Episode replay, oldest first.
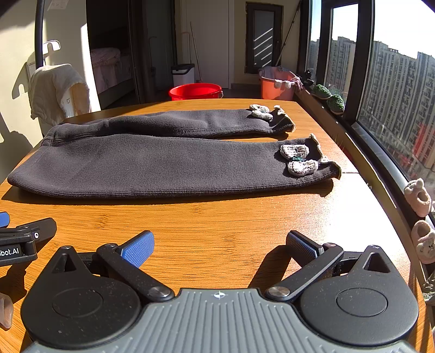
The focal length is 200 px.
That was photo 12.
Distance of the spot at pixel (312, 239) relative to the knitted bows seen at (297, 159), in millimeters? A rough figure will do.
about 101 mm
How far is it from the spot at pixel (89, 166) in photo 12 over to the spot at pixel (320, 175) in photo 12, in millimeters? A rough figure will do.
about 282 mm
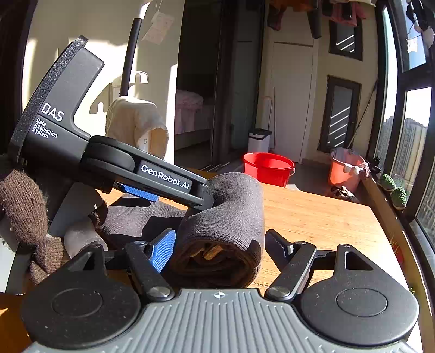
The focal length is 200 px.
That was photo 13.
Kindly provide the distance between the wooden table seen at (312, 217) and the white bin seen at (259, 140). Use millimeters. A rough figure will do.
about 1773 mm
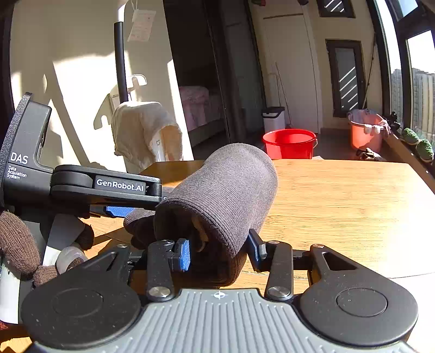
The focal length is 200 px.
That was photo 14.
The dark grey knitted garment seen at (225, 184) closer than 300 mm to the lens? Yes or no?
yes
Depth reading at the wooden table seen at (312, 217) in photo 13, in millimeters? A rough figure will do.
about 328 mm
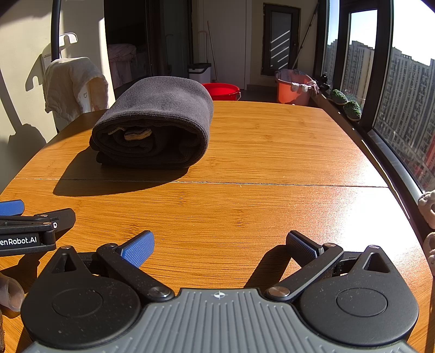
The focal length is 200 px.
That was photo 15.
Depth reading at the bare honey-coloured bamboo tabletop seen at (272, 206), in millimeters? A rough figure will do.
about 185 mm
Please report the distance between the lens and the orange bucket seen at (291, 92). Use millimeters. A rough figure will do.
about 1736 mm
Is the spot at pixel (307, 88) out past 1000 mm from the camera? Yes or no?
yes
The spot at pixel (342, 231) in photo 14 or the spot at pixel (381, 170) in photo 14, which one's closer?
the spot at pixel (342, 231) in photo 14
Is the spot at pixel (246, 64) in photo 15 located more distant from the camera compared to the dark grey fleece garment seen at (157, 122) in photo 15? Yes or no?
yes
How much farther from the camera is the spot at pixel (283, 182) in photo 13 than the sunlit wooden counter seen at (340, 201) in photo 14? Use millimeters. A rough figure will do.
1016 mm
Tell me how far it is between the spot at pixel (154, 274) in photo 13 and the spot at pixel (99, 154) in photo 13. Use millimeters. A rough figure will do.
about 71 mm
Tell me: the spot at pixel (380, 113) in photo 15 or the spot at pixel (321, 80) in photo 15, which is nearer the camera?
the spot at pixel (380, 113) in photo 15
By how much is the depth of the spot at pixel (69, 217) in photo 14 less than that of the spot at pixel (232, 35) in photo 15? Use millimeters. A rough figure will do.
1771 mm
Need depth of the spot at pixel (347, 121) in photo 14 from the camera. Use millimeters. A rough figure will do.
about 2016 mm
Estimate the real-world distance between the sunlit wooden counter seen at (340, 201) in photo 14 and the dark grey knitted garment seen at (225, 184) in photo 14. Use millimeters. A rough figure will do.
about 192 mm
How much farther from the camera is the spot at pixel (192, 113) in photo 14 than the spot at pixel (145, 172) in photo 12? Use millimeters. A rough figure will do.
1867 mm
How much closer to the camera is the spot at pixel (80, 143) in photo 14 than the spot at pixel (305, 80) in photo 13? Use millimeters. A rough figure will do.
1501 mm
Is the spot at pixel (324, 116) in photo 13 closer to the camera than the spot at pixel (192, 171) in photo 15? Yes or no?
no
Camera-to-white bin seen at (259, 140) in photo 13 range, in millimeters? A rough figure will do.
about 2012 mm
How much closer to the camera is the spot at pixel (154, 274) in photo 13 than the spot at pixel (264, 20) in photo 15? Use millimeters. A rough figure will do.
1698 mm
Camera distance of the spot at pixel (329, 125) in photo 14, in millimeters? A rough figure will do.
about 2153 mm
